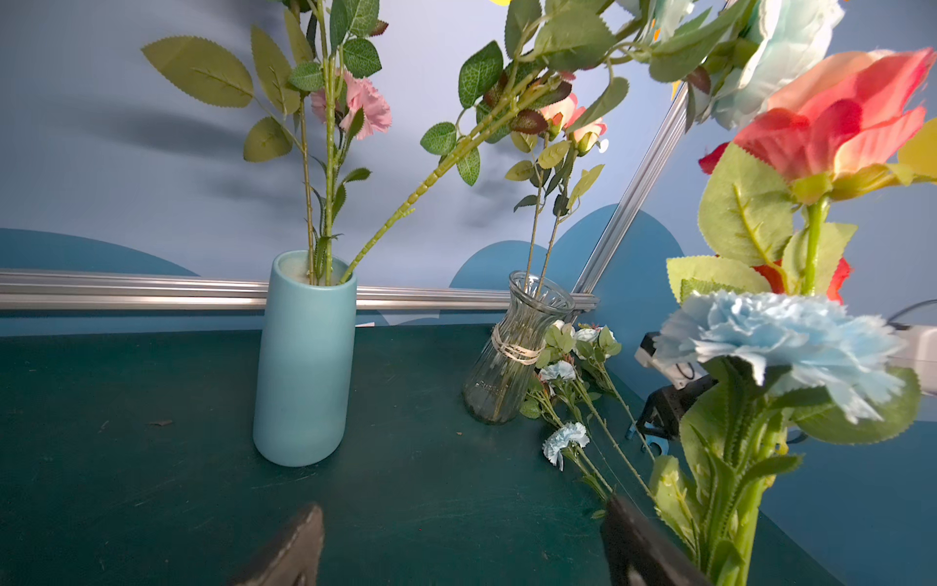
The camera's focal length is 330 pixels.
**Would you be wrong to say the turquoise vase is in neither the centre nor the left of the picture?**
Yes

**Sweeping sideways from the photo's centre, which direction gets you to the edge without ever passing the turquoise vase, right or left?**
Right

